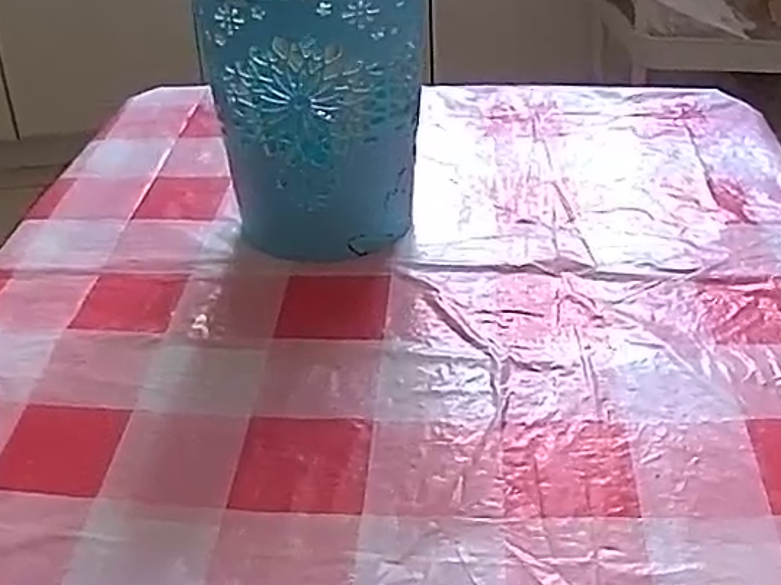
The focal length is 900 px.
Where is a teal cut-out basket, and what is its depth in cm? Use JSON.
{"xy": [314, 76], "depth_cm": 41.4}
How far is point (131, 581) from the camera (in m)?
0.323
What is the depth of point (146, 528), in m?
0.345
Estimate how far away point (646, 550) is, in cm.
32.5
